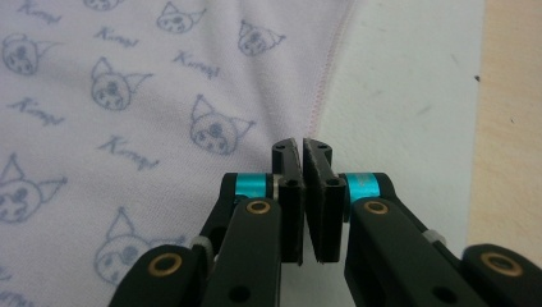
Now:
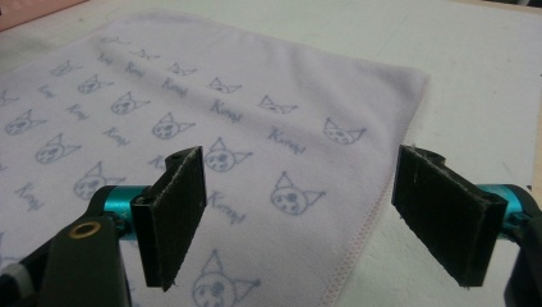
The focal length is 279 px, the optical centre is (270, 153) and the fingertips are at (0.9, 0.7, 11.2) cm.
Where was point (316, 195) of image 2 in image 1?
[245, 124]
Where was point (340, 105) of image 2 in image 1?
[257, 8]
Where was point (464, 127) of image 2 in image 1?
[411, 19]
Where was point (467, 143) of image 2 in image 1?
[414, 37]
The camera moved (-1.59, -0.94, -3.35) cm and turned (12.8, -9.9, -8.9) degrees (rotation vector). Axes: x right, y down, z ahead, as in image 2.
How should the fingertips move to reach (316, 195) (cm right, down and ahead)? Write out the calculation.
In image 1: (245, 124)
Lens distortion: small
With the camera's turn undone = (245, 124) rotated by (-12.8, 9.9, 8.9) degrees = (293, 187)
Disparity in x = 293 − 316 = -23 px
Pixels from centre = 293 − 270 = 23 px
Depth = (focal length × move right − pixels from centre × move ahead) ÷ disparity = (279 × (-1.59) − 23 × (-3.35)) ÷ (-23) = (-443.61 − (-77.05)) ÷ (-23) = -366.56 ÷ (-23) = 15.9 cm
Right of the camera = (x − centre x) × depth ÷ focal length = (316 − 270) × 15.9 ÷ 279 = 2.6 cm
Down from the camera = (y − centre y) × depth ÷ focal length = (195 − 153) × 15.9 ÷ 279 = 2.4 cm
Offset = (right, down, depth) − fingertips = (2.6, 2.4, 15.9) − (0.9, 0.7, 11.2) = (1.7, 1.7, 4.7) cm
If I closed now, would that point be between the fingertips? no
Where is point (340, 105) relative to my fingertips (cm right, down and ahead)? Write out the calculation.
In image 1: (257, 8)
Lens distortion: small
With the camera's turn undone = (257, 8) rotated by (-12.8, 9.9, 8.9) degrees = (321, 82)
Disparity in y = 82 − 105 = -23 px
Pixels from centre = 82 − 153 = -71 px
Depth = (focal length × move down − pixels from centre × move ahead) ÷ disparity = (279 × (-0.94) − (-71) × (-3.35)) ÷ (-23) = (-262.26 − 237.85) ÷ (-23) = -500.11 ÷ (-23) = 21.7 cm
Right of the camera = (x − centre x) × depth ÷ focal length = (340 − 270) × 21.7 ÷ 279 = 5.4 cm
Down from the camera = (y − centre y) × depth ÷ focal length = (105 − 153) × 21.7 ÷ 279 = -3.7 cm
Offset = (right, down, depth) − fingertips = (5.4, -3.7, 21.7) − (0.9, 0.7, 11.2) = (4.5, -4.4, 10.5) cm
If I closed now, would that point be between the fingertips? no
